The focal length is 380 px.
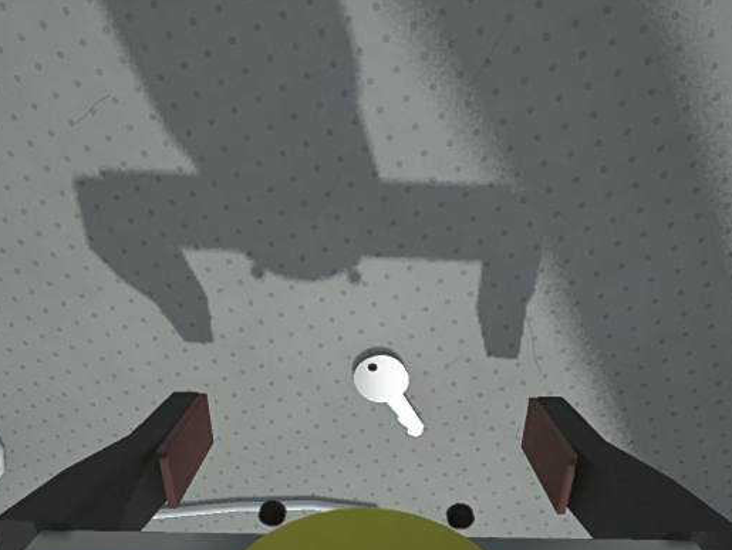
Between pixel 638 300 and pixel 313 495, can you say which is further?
pixel 313 495

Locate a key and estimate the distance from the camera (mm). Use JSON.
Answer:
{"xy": [387, 385], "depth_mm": 153}

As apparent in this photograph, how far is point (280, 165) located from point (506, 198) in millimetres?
79

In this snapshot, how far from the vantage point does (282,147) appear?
5.15 inches

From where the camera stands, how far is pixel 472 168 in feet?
0.43

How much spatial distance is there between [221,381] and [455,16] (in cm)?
15.7

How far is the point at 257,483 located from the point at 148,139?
0.15 m

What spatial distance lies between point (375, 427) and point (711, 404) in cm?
13.7

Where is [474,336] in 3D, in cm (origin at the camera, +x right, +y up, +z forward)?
(4.2, -2.4, 14.8)

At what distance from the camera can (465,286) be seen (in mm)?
142

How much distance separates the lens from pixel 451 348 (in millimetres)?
150

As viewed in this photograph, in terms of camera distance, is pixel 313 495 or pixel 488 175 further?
pixel 313 495

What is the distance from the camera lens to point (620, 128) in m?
0.12

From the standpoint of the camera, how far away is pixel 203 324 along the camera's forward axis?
0.498 ft

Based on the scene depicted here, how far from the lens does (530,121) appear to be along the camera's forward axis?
125 millimetres

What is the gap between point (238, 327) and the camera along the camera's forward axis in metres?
0.15

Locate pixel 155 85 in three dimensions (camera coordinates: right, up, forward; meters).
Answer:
(-0.069, 0.061, 0.127)
